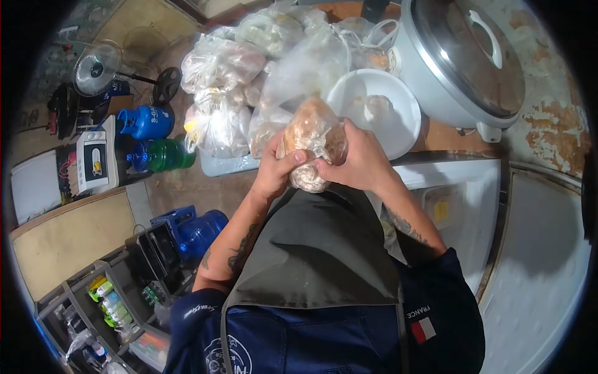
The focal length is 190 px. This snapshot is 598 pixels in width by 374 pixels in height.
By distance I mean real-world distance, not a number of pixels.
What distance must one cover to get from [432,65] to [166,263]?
1.717m

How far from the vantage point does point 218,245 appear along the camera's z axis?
32.6 cm

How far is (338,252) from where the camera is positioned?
24.4 centimetres

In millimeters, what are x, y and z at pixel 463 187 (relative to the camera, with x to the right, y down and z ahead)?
(709, -38, 631)

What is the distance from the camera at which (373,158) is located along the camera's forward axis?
0.275 m

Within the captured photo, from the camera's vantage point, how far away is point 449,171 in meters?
0.516

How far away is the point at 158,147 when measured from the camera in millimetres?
1082

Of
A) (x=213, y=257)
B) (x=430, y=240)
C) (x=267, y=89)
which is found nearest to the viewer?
(x=430, y=240)

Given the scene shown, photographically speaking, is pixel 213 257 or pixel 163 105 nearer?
pixel 213 257

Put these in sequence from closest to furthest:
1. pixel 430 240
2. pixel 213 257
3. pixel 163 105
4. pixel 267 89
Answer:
pixel 430 240 → pixel 213 257 → pixel 267 89 → pixel 163 105

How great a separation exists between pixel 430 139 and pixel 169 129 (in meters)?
2.050

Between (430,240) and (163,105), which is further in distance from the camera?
(163,105)

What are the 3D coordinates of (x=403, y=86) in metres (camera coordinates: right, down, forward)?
(0.281, -0.304, 0.419)

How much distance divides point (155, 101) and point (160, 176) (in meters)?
0.822

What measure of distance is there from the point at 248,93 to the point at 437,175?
0.717 m

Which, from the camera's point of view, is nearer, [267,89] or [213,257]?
[213,257]

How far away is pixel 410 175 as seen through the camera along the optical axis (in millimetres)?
536

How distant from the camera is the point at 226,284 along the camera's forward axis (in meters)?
0.294

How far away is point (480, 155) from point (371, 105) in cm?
70.6

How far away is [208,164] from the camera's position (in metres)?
0.646

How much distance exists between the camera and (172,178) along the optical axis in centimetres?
156.1

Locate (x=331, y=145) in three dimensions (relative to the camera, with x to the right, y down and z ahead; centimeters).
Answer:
(4.7, -8.2, 30.3)

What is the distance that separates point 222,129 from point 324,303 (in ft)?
1.658
